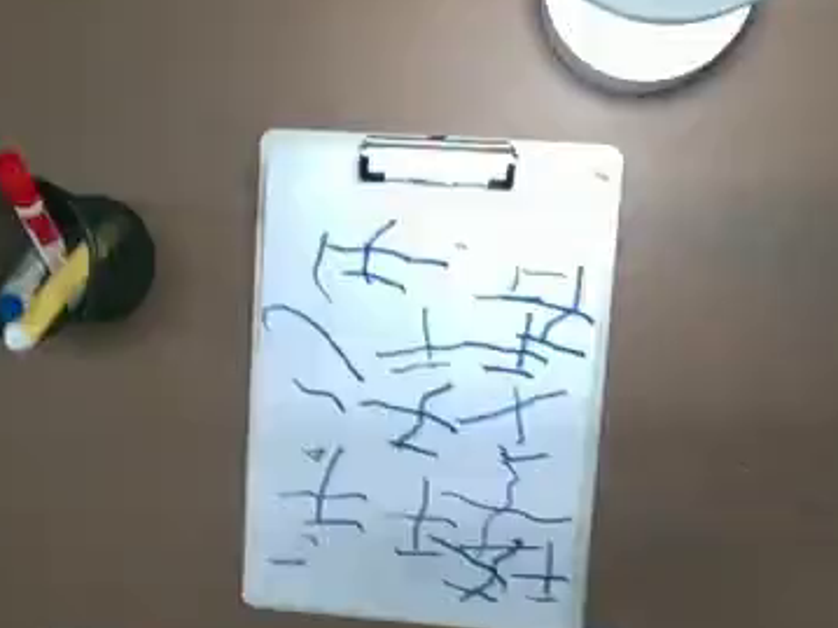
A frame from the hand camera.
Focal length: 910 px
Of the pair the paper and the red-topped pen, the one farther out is the paper.
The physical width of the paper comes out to 21.9cm.
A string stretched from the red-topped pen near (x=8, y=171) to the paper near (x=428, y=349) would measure 25.9cm.
